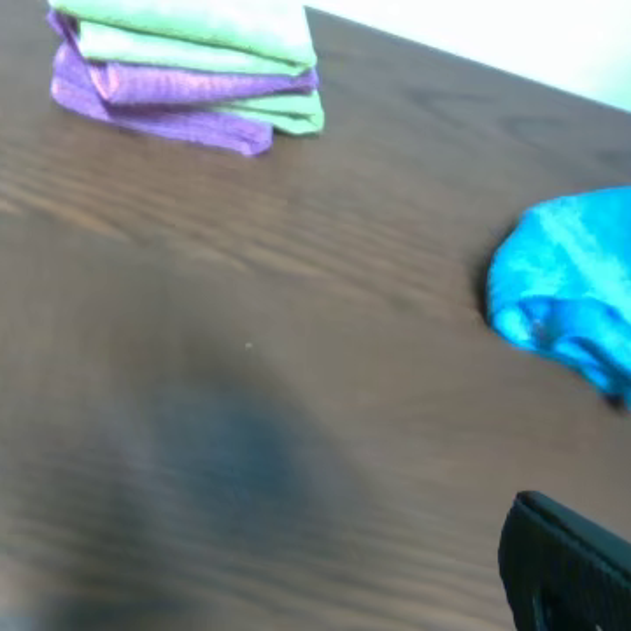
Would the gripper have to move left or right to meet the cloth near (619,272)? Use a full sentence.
Compared with the jaws, the cloth near (619,272) is off to the right.

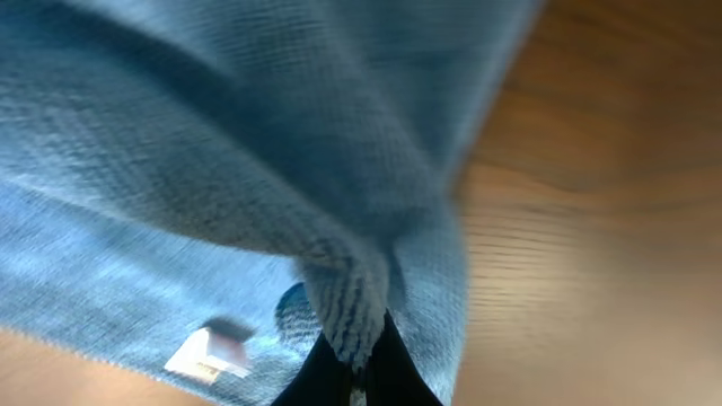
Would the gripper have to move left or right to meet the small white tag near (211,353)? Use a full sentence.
Compared with the jaws, the small white tag near (211,353) is off to the left.

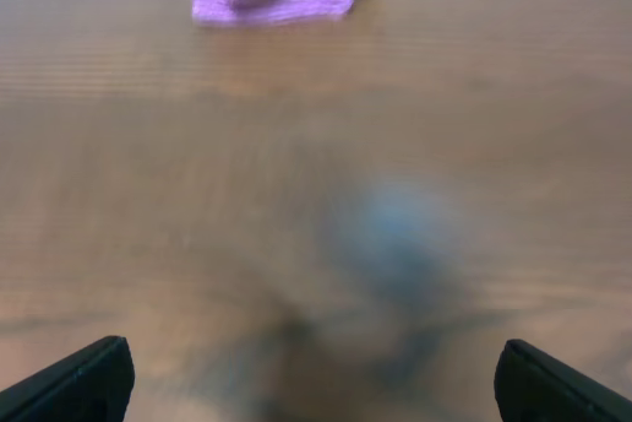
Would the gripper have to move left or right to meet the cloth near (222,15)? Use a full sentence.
Compared with the jaws, the cloth near (222,15) is off to the left.

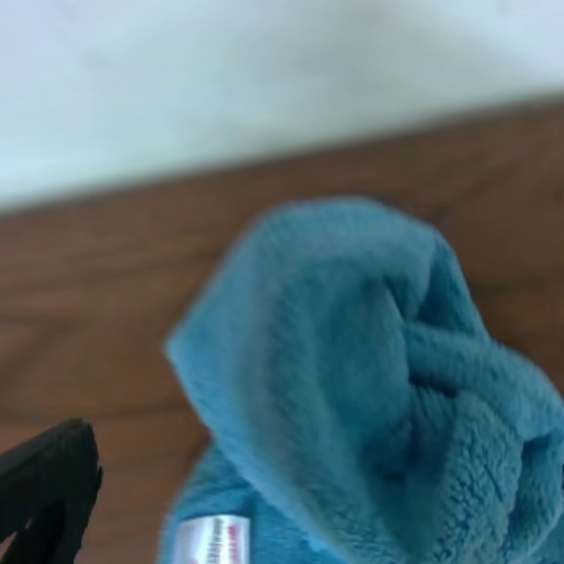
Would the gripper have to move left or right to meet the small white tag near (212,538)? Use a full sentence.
Compared with the jaws, the small white tag near (212,538) is off to the left.

